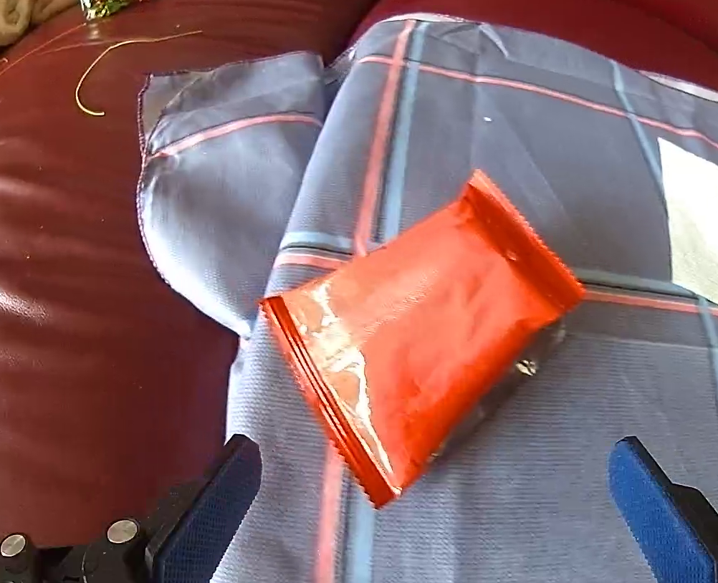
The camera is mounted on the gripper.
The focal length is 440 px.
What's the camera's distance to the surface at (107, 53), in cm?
33.2 centimeters
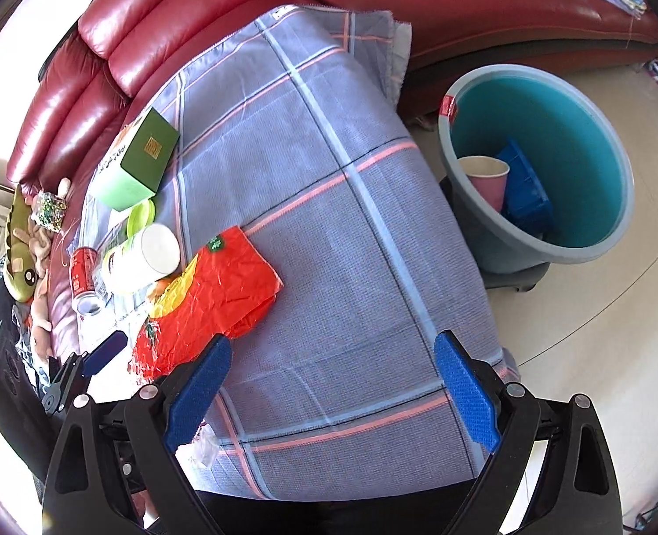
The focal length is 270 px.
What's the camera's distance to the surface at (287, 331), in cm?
17.9 centimeters
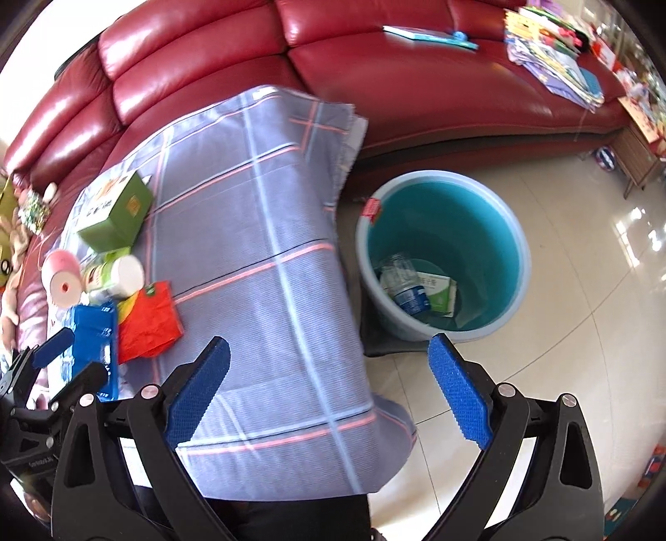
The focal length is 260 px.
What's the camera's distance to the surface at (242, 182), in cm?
29.0 centimeters
